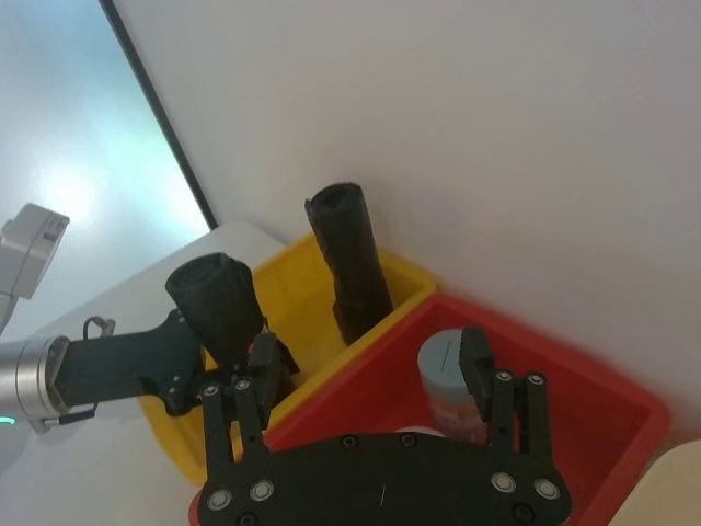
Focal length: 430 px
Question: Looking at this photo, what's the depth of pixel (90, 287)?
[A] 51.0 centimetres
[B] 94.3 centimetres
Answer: B

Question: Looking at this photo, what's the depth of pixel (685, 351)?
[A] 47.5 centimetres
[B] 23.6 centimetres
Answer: B

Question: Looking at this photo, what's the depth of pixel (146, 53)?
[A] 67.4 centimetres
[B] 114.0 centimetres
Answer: A

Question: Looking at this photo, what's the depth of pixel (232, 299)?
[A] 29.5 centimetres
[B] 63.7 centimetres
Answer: A

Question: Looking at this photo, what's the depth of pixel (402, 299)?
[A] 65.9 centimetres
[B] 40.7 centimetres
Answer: B

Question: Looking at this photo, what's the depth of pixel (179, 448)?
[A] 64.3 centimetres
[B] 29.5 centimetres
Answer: B

